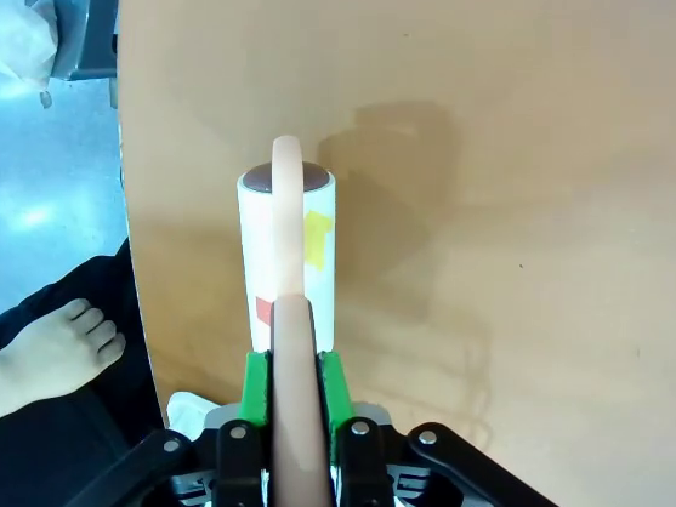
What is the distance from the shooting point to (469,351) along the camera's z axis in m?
0.271

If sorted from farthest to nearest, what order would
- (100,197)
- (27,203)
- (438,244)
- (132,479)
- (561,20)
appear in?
(27,203) → (100,197) → (438,244) → (561,20) → (132,479)

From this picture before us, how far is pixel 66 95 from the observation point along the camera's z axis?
50.46 inches

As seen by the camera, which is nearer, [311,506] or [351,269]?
[311,506]

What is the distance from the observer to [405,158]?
225 mm

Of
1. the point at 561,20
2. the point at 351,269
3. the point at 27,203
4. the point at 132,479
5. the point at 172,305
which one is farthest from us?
the point at 27,203

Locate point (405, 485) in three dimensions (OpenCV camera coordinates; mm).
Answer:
(18, 60, 102)

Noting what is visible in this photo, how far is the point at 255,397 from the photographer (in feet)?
0.381

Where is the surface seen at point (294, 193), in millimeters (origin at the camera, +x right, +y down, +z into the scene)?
(-17, -23, 165)

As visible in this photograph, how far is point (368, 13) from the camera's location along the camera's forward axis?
0.193 m

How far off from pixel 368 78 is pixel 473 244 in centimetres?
10.5

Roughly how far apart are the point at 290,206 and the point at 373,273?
11.4 cm

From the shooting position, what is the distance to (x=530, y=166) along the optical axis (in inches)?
8.00

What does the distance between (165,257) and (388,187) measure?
191 mm

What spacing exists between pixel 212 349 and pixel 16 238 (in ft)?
7.049

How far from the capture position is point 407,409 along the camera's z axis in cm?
31.6

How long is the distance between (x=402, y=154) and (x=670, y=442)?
0.300 m

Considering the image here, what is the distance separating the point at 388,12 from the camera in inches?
7.47

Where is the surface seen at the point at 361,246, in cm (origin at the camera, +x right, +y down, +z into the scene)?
(1.4, -0.4, 26.1)

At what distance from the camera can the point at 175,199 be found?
295 millimetres

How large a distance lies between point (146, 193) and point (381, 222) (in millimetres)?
177

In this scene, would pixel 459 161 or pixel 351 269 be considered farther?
pixel 351 269

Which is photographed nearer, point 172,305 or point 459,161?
point 459,161
